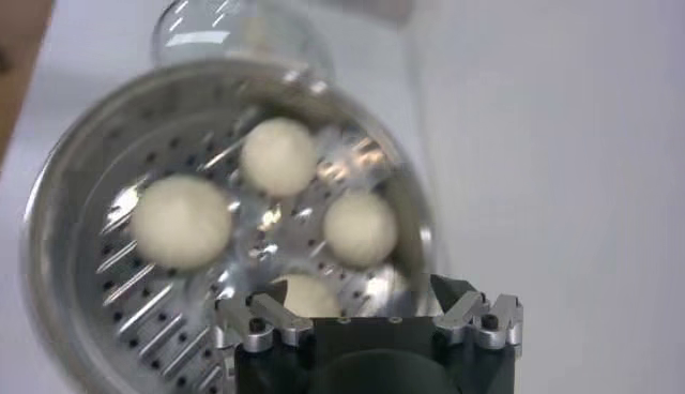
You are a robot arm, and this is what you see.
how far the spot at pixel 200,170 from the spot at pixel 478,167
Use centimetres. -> Roughly 41.5 cm.
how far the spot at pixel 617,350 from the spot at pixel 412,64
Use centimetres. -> Roughly 60.1 cm.
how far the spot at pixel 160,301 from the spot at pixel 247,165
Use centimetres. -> Roughly 13.4 cm.
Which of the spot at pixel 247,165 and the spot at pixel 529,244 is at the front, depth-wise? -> the spot at pixel 247,165
